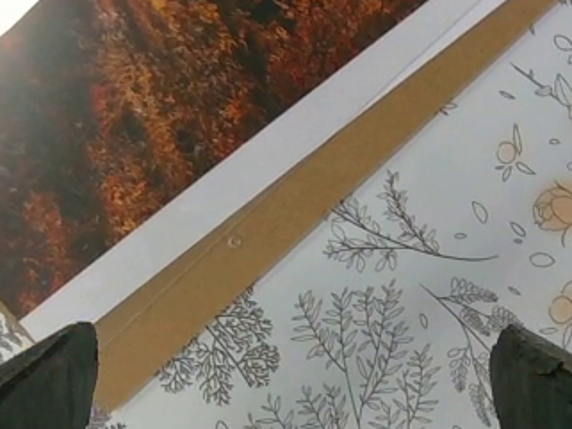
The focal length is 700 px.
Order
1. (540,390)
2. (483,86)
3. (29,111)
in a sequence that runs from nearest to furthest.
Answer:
(540,390) < (29,111) < (483,86)

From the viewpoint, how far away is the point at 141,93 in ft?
0.77

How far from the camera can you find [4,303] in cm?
23.5

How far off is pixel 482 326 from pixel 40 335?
15.8 cm

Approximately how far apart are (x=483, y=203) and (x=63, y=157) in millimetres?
148

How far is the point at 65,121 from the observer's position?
9.15 inches

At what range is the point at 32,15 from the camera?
22.9 centimetres

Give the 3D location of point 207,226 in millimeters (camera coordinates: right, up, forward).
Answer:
(-27, -5, 240)

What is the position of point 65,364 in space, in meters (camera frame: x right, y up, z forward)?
(-0.041, -0.028, 0.130)

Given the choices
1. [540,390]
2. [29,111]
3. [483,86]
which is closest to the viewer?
[540,390]

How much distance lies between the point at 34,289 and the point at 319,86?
0.12 m

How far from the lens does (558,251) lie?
0.26 m

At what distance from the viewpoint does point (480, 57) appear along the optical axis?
9.69 inches

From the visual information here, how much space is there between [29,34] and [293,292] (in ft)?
0.40

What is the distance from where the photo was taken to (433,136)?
250mm

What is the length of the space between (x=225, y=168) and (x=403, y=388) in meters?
0.10

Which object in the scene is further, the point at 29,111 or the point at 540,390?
the point at 29,111

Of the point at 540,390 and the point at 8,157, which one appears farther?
the point at 8,157

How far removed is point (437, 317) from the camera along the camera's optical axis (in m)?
0.26

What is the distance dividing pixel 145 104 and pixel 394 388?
5.32 inches

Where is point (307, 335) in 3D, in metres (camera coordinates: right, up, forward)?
(0.008, -0.044, 0.251)

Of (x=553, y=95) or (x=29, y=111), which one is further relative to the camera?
(x=553, y=95)

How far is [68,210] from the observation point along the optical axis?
234mm
